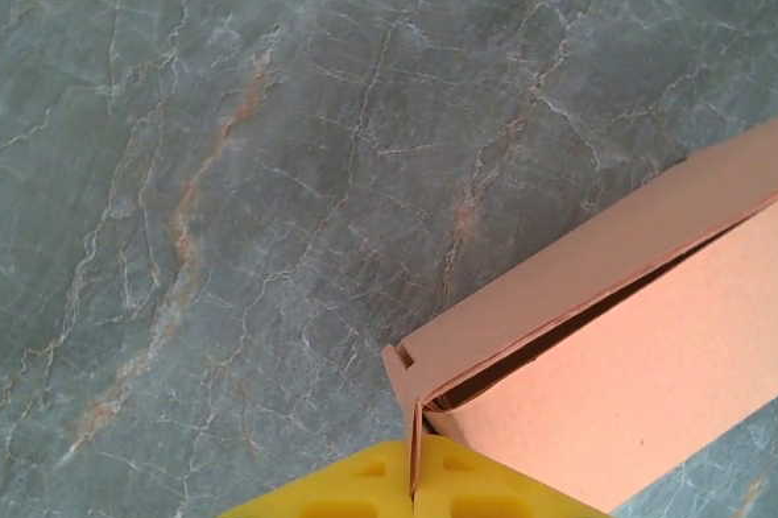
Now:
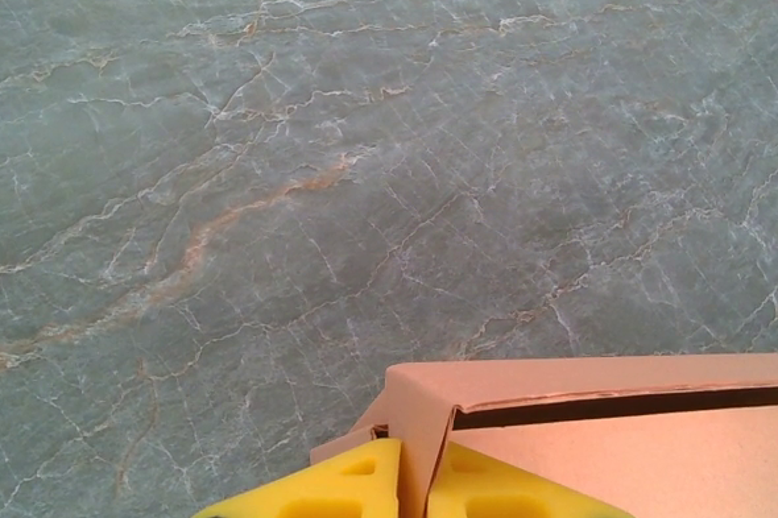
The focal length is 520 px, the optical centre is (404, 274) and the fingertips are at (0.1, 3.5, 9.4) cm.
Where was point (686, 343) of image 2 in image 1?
[702, 55]
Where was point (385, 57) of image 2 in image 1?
out of view
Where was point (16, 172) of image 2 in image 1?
out of view
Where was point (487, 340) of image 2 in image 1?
[488, 172]
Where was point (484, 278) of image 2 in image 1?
[458, 109]
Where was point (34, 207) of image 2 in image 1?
[33, 281]
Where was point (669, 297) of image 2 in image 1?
[668, 10]
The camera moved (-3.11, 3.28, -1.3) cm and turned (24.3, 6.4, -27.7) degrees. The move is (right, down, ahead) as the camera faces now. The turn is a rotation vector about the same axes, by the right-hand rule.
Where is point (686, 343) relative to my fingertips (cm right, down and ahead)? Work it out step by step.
Same point in image 1: (702, 55)
Lens distortion: small
Without the rotation = (702, 55) rotated by (-24.3, -6.4, 27.7) degrees = (635, 419)
Parallax in y = 419 - 343 = 76 px
Pixels from centre = 419 - 274 = 145 px
Depth = (focal length * move down - pixels from centre * move ahead) / parallax = (520 * 3.28 - 145 * (-1.3)) / 76 = (1705.6 - (-188.5)) / 76 = 1894.1 / 76 = 24.9 cm
Right of the camera = (x - centre x) * depth / focal length = (686 - 404) * 24.9 / 520 = 13.5 cm
Down from the camera = (y - centre y) * depth / focal length = (343 - 274) * 24.9 / 520 = 3.3 cm
Offset = (right, down, depth) - fingertips = (13.5, 3.3, 24.9) - (0.1, 3.5, 9.4) = (13.4, -0.2, 15.5) cm
Between the fingers? no
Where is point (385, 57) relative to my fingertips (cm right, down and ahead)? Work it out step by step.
Same point in image 1: out of view, so can't triangulate
Estimated depth ~ 26.8 cm
Right of the camera = (x - centre x) * depth / focal length = (385 - 404) * 26.8 / 520 = -1.0 cm
Down from the camera = (y - centre y) * depth / focal length = (57 - 274) * 26.8 / 520 = -11.2 cm
Offset = (right, down, depth) - fingertips = (-1.0, -11.2, 26.8) - (0.1, 3.5, 9.4) = (-1.1, -14.7, 17.4) cm
Between the fingers? no
